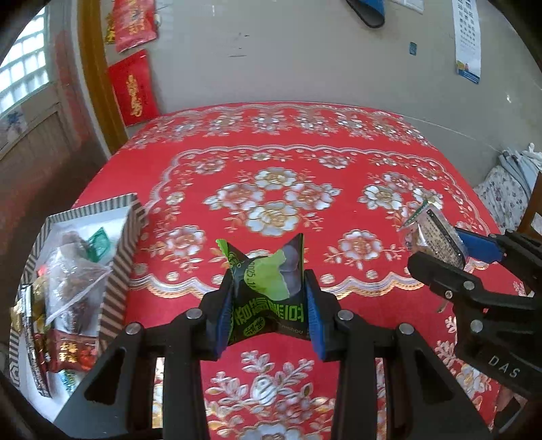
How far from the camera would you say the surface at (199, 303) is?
17.3 centimeters
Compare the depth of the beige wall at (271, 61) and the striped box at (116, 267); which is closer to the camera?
the striped box
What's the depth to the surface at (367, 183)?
28.3 centimeters
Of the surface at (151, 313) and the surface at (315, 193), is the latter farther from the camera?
yes
